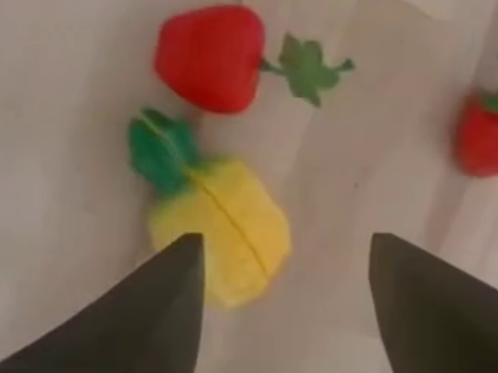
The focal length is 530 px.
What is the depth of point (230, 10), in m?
0.19
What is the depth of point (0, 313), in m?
0.22
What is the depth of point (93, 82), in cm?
21.0
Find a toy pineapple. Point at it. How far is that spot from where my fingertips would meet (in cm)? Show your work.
Where the fingertips would meet: at (296, 250), depth ≈ 10.9 cm
Toy pineapple: at (214, 204), depth ≈ 18.7 cm
Ahead = object depth - fingertip depth = 18.7 - 10.9 = 7.8 cm
Right of the fingertips ≈ -2.1 cm
Down from the fingertips ≈ -0.3 cm
Distance = sqrt(ahead^2 + right^2 + down^2) = sqrt(7.8^2 + (-2.1)^2 + (-0.3)^2) = 8.1 cm
